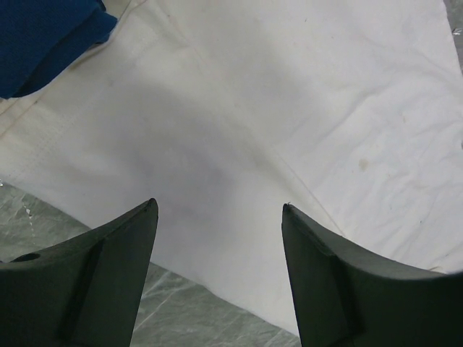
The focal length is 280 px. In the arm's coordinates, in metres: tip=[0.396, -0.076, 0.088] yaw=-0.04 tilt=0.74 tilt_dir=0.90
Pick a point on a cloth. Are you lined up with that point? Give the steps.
Cloth: at (230, 110)
Where the gripper would land, going straight down: (176, 171)
Offset right in the picture ≈ 0.044 m
Offset up in the picture ≈ 0.044 m
Picture right, in the arm's axes = (cos(yaw), sin(yaw)) = (cos(-0.04), sin(-0.04)) = (0.999, -0.040)
Picture up, in the arm's axes = (-sin(yaw), cos(yaw)) = (0.040, 0.999)
Move = offset right * picture right + offset up * picture up = 0.044 * (0.999, -0.040) + 0.044 * (0.040, 0.999) = (0.046, 0.042) m
Goal = tip + move = (0.396, -0.076) + (0.046, 0.042) = (0.442, -0.034) m
Length of the move = sqrt(0.046^2 + 0.042^2) = 0.062 m
Lined up (within 0.02 m)? 0.062 >= 0.02, so no
